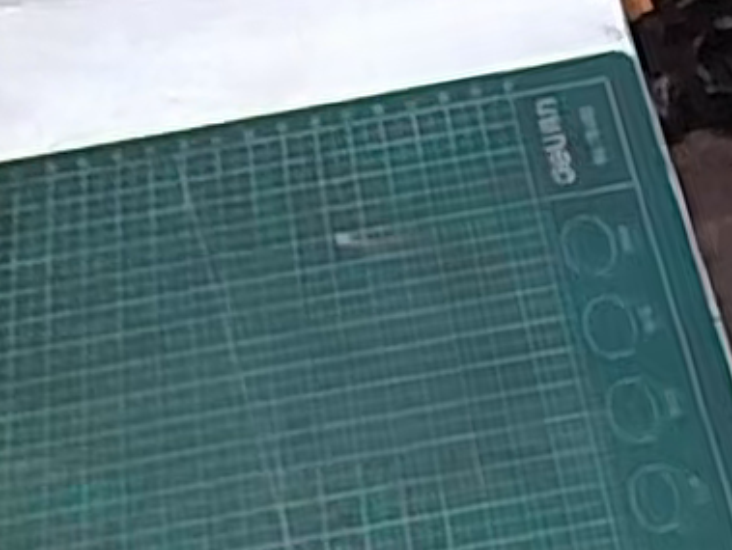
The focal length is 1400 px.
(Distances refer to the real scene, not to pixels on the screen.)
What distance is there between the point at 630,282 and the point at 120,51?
0.625ft

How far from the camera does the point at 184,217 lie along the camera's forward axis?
424 millimetres

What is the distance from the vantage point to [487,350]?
38.3 cm

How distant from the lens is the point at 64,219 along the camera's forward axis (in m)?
0.433

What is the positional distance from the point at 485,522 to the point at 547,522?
0.051 feet

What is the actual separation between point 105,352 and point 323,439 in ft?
0.234

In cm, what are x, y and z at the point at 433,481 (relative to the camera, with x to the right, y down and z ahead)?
(1.8, 5.3, 36.4)

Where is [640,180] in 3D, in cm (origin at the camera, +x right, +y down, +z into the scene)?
(8.1, -2.8, 40.6)

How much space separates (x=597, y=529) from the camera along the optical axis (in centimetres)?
35.0

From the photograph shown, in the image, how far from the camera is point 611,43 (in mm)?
442

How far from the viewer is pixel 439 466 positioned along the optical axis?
0.366m

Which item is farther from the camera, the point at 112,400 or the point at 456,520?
the point at 112,400

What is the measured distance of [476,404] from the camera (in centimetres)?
37.4

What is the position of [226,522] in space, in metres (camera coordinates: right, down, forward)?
(-0.035, 0.063, 0.367)

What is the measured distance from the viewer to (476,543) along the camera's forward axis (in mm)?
353

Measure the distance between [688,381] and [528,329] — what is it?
46 millimetres

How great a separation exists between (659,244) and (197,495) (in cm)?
14.4

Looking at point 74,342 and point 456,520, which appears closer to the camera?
point 456,520

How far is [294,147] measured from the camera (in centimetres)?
43.3

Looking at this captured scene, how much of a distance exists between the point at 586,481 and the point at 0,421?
0.160m
